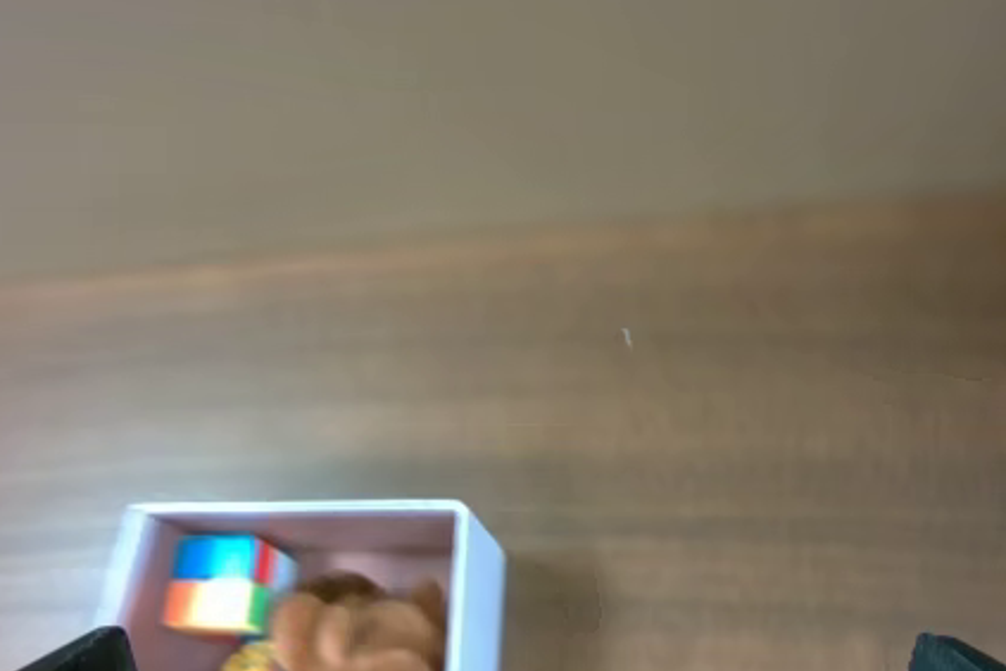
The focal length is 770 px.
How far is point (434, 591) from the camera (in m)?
0.417
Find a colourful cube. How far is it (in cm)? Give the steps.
Location: (236, 569)
Edges: (170, 585), (291, 585)
Span in pixels = 291 - 170 = 121 px
Real span: about 6.7 cm
Distance from the camera = focal length * real span / span in pixels = 770 * 6.7 / 121 = 42.6 cm
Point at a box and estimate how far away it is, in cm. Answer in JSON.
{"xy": [405, 541], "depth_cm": 44.1}
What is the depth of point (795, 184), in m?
0.524
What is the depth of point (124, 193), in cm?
56.1
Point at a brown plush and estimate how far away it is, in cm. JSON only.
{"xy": [357, 638], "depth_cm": 36.7}
